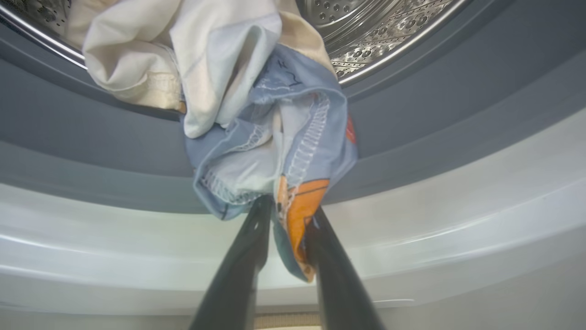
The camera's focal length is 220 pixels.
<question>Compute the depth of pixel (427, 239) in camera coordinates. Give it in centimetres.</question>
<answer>13.1 cm.</answer>
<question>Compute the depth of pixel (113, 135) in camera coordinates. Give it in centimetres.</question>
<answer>9.5 cm.</answer>
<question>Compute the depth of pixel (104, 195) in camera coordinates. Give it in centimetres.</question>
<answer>8.7 cm.</answer>
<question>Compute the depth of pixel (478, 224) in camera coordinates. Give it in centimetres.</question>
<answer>11.7 cm.</answer>
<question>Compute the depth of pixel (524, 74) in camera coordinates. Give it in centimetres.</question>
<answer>6.5 cm.</answer>
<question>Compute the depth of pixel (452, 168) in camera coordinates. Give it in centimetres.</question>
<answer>8.9 cm.</answer>
